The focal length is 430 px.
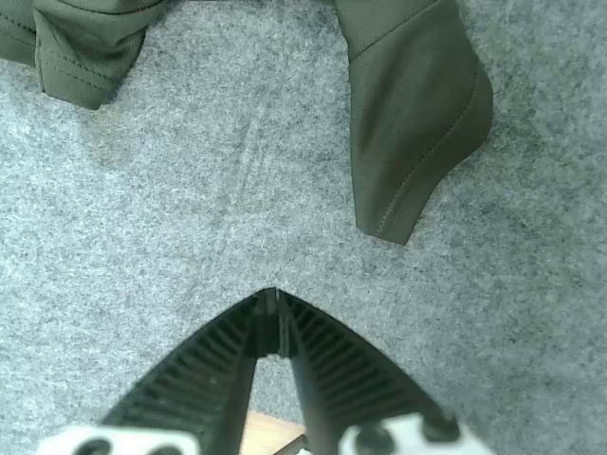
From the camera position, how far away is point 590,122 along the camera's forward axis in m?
0.22

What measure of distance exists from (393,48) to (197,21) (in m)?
0.10

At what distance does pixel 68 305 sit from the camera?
0.24 m

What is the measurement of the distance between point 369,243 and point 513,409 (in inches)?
5.36

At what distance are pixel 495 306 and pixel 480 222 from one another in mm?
50

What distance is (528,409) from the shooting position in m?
0.26

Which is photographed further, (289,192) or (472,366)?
(472,366)

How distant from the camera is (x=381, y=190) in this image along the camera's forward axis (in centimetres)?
21.4

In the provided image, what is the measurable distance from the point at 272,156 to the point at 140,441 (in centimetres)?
16.5

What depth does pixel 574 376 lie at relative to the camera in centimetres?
25.1

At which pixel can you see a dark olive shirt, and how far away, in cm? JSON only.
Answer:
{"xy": [408, 103], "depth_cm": 19.3}

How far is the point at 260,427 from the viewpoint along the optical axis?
0.26 metres

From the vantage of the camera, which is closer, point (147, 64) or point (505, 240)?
point (147, 64)

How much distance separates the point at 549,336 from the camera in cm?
24.5

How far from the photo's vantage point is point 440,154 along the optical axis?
0.675 ft

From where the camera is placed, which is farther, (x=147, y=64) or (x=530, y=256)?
(x=530, y=256)

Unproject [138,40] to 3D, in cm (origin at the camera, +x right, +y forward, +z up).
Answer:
(-7.8, 20.5, 9.0)

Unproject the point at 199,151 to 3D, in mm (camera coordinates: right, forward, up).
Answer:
(-53, 221, 40)
